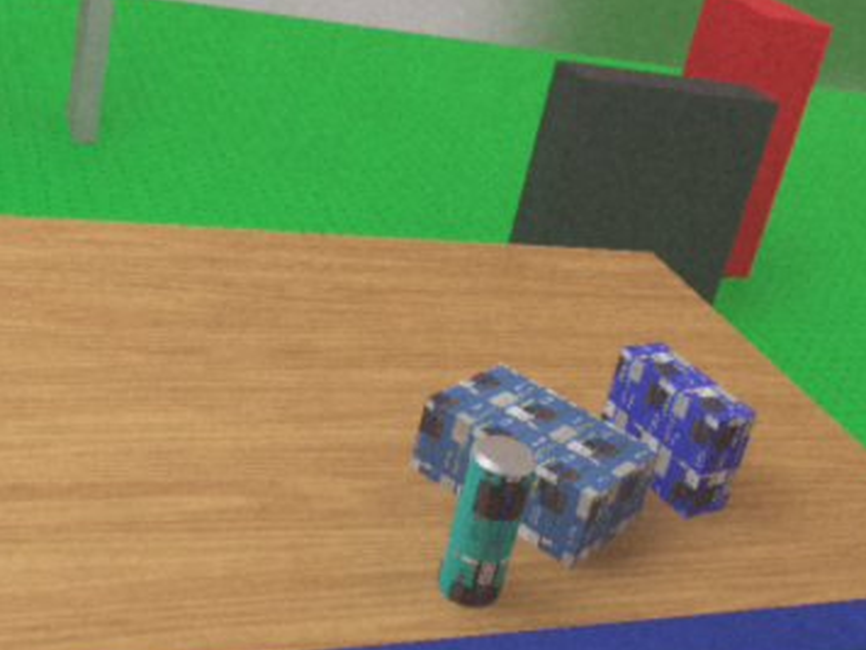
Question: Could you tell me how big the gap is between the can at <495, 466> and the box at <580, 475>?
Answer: approx. 7.1 centimeters

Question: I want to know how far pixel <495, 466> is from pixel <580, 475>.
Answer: approx. 15.0 centimeters

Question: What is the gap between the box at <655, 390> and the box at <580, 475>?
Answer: approx. 4.8 centimeters

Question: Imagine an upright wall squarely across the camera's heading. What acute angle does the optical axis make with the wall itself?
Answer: approx. 64 degrees

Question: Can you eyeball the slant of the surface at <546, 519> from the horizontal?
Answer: approx. 90 degrees

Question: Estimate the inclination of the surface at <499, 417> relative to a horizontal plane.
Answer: approx. 0 degrees

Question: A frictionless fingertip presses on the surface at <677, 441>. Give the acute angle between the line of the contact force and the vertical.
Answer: approx. 90 degrees

